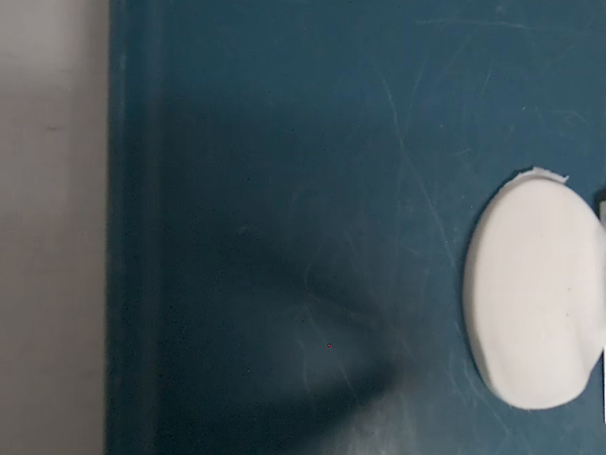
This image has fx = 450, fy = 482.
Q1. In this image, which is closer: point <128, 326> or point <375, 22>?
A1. point <128, 326>

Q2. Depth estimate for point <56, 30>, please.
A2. approx. 9.5 cm

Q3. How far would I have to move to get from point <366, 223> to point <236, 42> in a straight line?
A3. approx. 4.9 cm

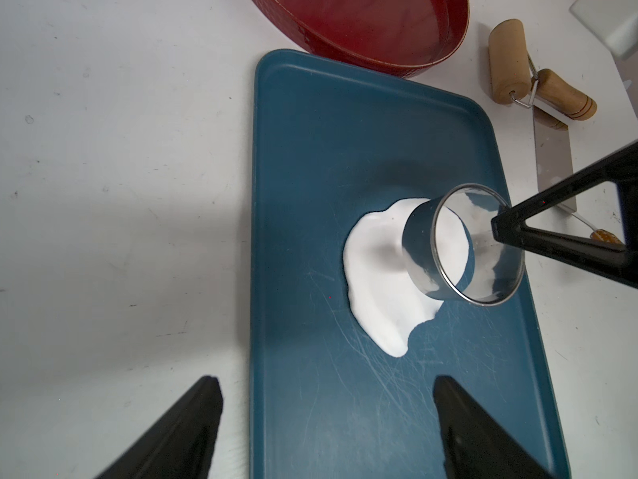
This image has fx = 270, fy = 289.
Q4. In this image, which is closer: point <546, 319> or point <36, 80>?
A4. point <36, 80>

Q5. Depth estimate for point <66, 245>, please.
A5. approx. 16.6 cm

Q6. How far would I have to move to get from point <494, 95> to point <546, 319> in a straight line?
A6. approx. 25.6 cm

